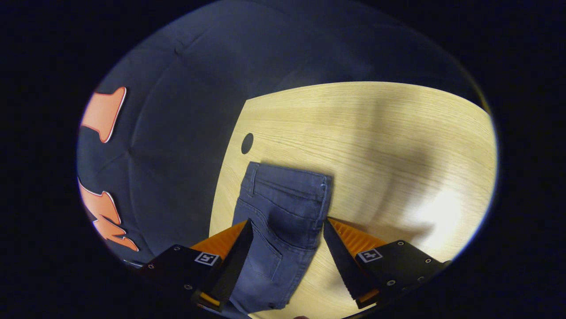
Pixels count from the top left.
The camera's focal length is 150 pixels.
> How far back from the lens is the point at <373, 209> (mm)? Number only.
104
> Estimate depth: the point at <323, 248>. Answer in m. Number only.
0.125
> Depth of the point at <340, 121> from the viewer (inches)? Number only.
6.1
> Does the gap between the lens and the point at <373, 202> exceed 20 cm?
No
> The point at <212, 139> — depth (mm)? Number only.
396
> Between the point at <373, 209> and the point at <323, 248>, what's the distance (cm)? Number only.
7.3
